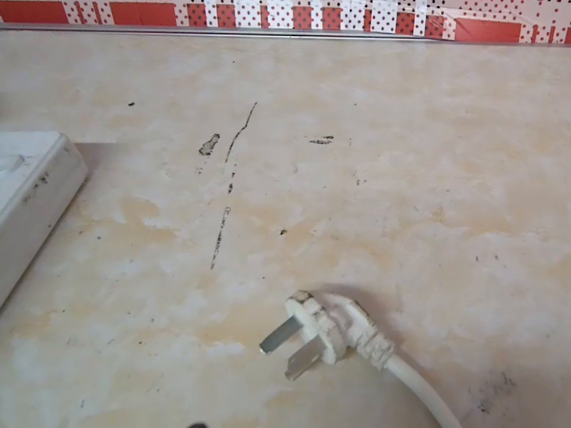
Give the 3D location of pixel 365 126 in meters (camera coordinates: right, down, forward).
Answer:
(0.059, -0.060, 0.300)

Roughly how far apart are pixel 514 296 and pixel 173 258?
0.182 meters

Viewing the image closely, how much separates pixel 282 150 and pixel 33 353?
0.527ft

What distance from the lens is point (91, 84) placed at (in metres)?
0.391

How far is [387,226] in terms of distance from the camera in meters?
0.236

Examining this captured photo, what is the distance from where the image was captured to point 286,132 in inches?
12.20

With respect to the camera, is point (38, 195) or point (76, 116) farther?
point (76, 116)

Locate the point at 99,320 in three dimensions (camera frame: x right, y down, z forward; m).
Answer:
(-0.083, 0.048, 0.237)

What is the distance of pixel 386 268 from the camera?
0.713 ft

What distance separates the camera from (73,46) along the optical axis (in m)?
0.438

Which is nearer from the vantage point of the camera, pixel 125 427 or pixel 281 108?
pixel 125 427

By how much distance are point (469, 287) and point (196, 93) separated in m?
0.258

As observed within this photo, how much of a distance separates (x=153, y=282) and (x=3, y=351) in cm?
6.4

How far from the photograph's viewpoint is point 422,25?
41.3 centimetres

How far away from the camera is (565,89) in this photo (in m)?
0.291

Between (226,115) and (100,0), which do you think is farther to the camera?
(100,0)

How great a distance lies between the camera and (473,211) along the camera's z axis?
230 mm
